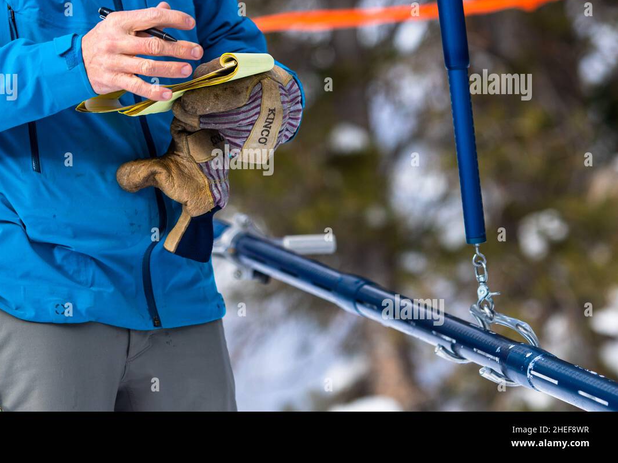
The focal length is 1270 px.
In this picture, how far from the camera is the black pen? (in cm) Round it.

143 cm

Can you tell how far the gray pants is from the camera? (in cm) Round it.

151 cm

Estimate depth: the jacket chest pocket. (in cm) Round it.

153 cm

The leather work glove seen at (x=205, y=152) is how far from the camera? (in cm) Round it.

160 cm

